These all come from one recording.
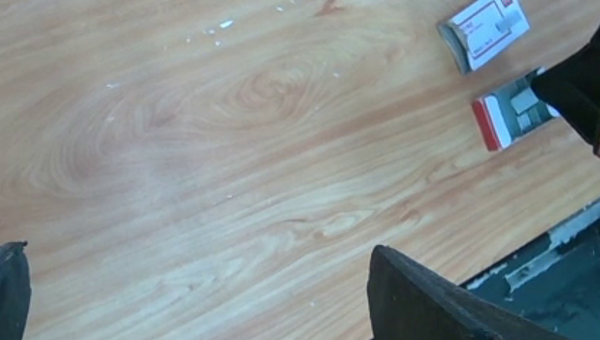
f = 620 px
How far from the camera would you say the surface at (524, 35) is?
It's roughly 0.490 metres from the lens.
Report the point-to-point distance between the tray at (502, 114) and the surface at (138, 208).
Around 0.270 metres.
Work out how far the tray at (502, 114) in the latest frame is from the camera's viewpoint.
That's 0.462 metres.
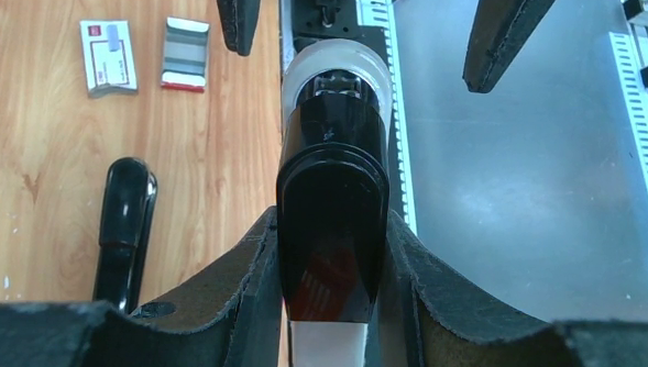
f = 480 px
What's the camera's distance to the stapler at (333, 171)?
Roughly 0.107 metres.
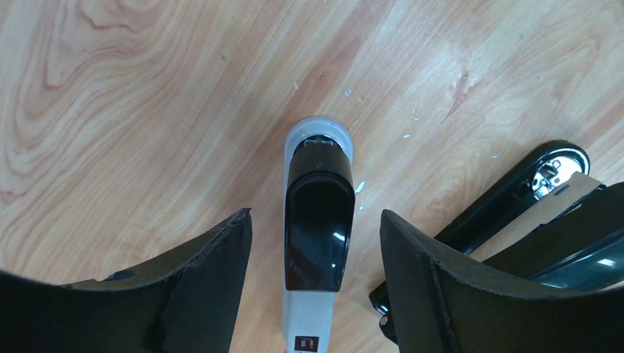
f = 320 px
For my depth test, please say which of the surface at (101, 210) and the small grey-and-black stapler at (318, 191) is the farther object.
The surface at (101, 210) is further.
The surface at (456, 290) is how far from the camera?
Maybe 0.069 metres.
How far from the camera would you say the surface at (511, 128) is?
0.175 metres, roughly.
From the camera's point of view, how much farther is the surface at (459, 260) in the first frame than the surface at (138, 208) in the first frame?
Close to 0.114 metres.
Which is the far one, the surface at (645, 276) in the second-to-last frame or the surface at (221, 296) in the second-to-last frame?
The surface at (645, 276) in the second-to-last frame, by depth.
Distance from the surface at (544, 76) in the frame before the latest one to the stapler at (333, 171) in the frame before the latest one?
Roughly 0.562 metres.
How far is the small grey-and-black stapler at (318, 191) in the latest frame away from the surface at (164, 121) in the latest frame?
Just about 0.101 metres.
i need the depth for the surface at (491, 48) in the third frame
The surface at (491, 48) in the third frame sits about 0.159 metres away.
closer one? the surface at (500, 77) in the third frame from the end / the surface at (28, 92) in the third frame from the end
The surface at (28, 92) in the third frame from the end is nearer.
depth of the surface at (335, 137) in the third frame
The camera is 0.163 metres from the surface at (335, 137) in the third frame.
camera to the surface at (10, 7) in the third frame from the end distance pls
0.300 metres, roughly.
